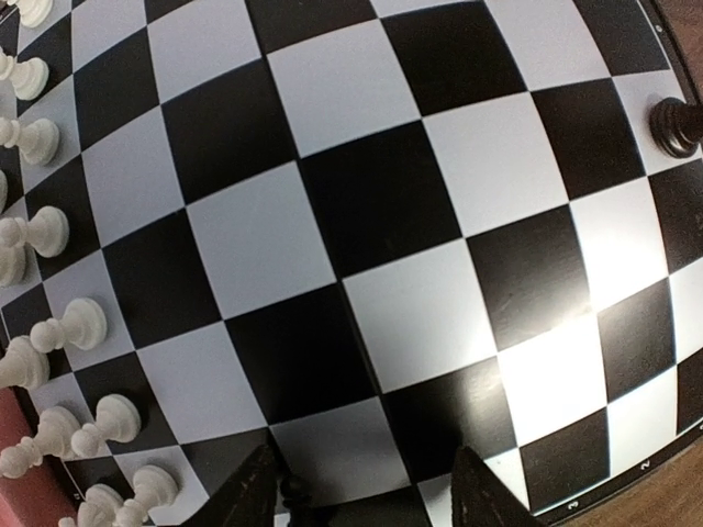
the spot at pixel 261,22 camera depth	0.084 m
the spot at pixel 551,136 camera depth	0.085 m
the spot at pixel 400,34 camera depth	0.084 m
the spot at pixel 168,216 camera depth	0.089 m
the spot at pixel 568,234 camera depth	0.087 m
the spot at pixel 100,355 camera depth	0.093 m
